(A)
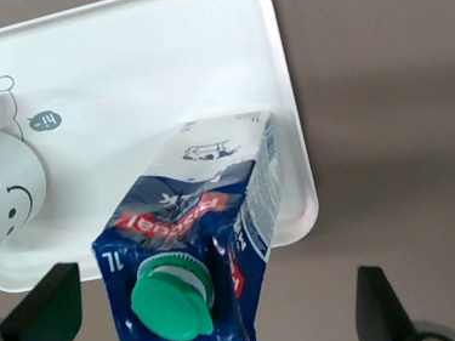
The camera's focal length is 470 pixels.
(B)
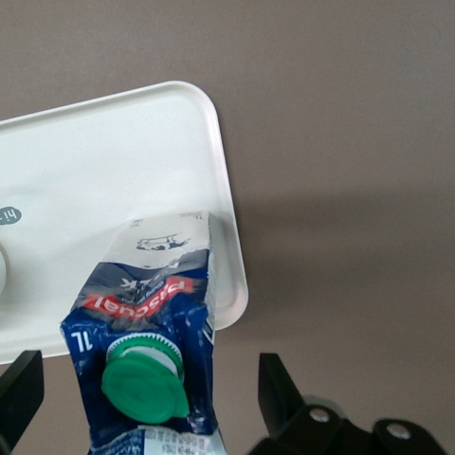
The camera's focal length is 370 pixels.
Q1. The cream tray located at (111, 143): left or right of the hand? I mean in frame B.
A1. left

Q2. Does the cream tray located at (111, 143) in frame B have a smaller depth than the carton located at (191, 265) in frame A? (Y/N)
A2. N

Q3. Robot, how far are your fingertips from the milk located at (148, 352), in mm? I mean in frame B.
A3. around 28 millimetres

